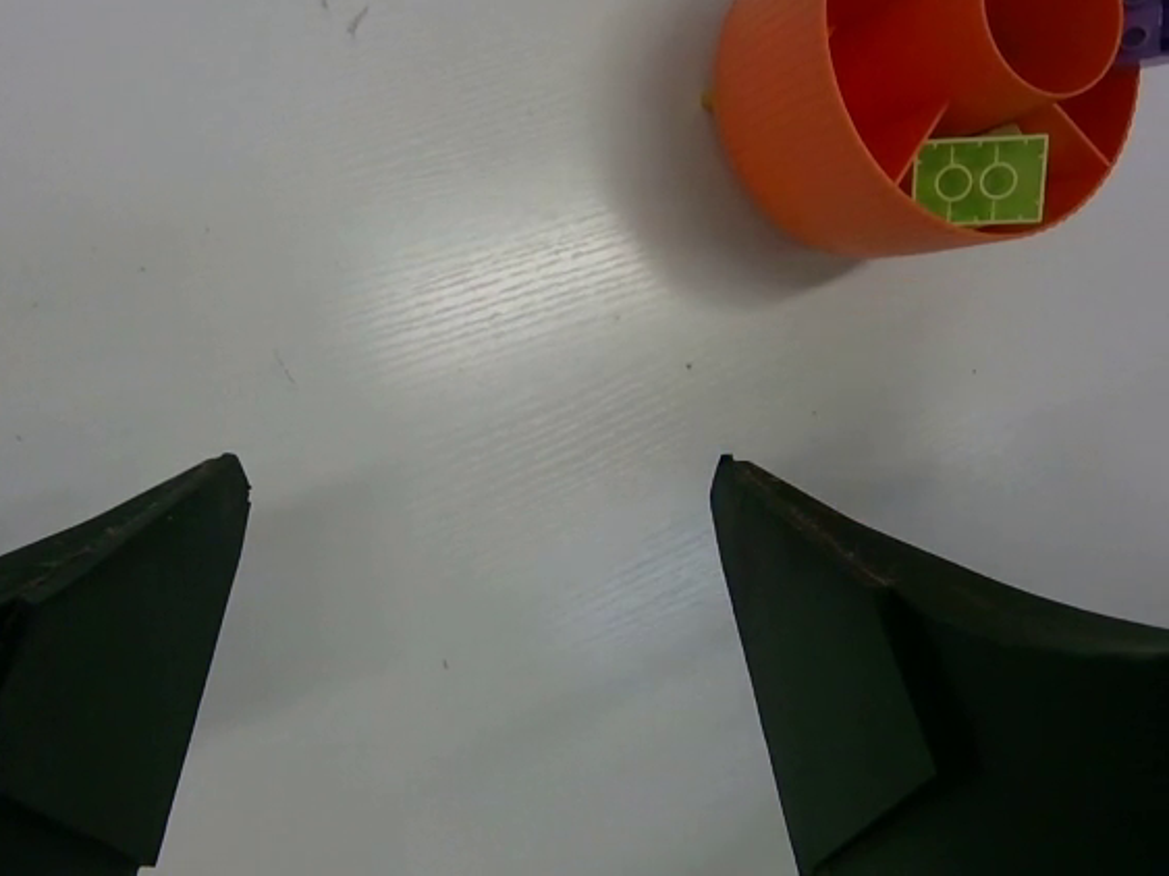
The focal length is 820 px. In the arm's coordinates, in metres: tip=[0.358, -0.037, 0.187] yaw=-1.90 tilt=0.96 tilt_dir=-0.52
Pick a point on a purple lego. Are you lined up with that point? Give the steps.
Purple lego: at (1138, 25)
Spot straight below the gripper: (375, 454)
Gap right in the image: about 0.266 m
Gap up in the image: about 0.154 m
Image right, in the arm's axes = (cos(yaw), sin(yaw)) = (cos(-1.90), sin(-1.90)) = (-0.323, -0.946)
Image up, in the arm's axes = (-sin(yaw), cos(yaw)) = (0.946, -0.323)
Move = gap right * image right + gap up * image up = 0.266 * (-0.323, -0.946) + 0.154 * (0.946, -0.323) = (0.060, -0.301) m
Target = tip + move = (0.358, -0.037) + (0.060, -0.301) = (0.418, -0.338) m
Distance to move = sqrt(0.060^2 + (-0.301)^2) = 0.307 m
Lined up (within 0.02 m)? 0.307 >= 0.02, so no
